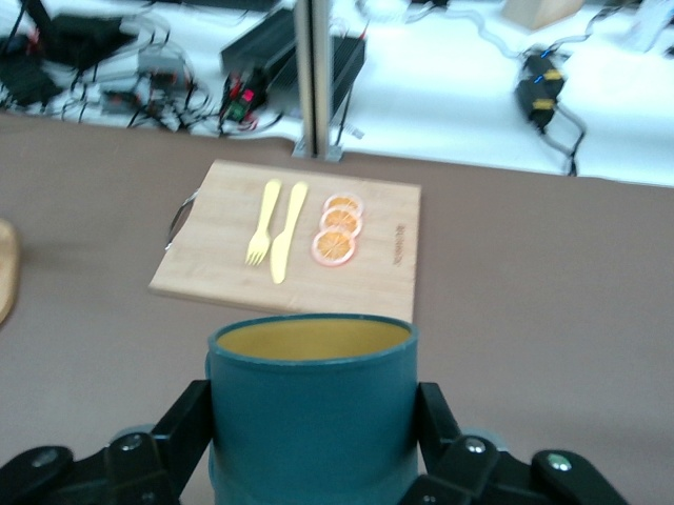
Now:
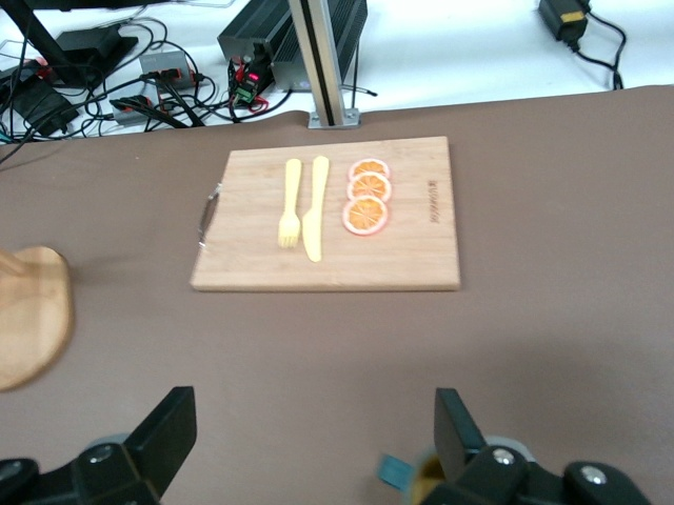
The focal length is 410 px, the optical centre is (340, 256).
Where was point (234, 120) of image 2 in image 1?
[220, 134]
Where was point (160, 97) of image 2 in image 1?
[150, 97]
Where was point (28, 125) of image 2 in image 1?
[6, 96]
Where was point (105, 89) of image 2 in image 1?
[95, 79]
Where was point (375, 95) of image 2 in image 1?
[361, 136]
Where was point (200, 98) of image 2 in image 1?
[191, 106]
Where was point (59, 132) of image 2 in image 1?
[37, 109]
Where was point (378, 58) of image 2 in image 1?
[368, 103]
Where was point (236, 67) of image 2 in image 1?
[232, 85]
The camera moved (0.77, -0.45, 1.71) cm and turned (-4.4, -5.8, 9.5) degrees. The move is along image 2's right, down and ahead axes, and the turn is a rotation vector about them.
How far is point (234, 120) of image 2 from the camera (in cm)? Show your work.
Same point in image 1: (220, 134)
Lens distortion: small
Corrected for the turn = (220, 134) rotated by (4.4, 5.8, -9.5) degrees = (241, 121)
Parallax in x = 241 - 234 = 7 px, too small to triangulate
Estimated depth ≈ 70.9 cm
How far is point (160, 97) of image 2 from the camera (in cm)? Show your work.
Same point in image 1: (150, 97)
Lens distortion: small
Corrected for the turn = (150, 97) rotated by (4.4, 5.8, -9.5) degrees = (168, 98)
Parallax in x = 168 - 160 = 8 px, too small to triangulate
Estimated depth ≈ 74.8 cm
